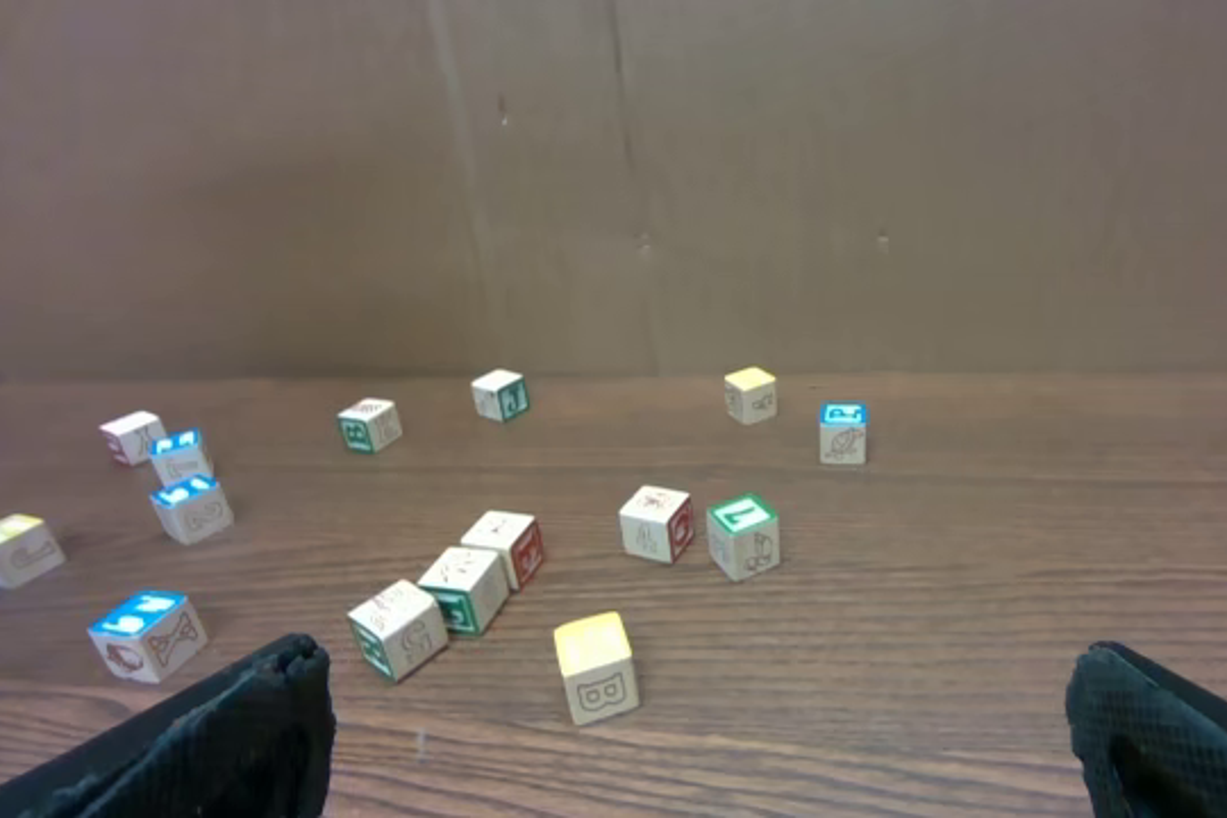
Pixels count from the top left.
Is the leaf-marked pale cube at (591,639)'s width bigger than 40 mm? No
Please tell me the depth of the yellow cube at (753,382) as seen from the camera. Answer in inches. 21.4
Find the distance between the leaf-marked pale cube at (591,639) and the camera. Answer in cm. 31.9
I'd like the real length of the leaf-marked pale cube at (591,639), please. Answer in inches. 1.6
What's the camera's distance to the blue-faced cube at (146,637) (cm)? 34.7
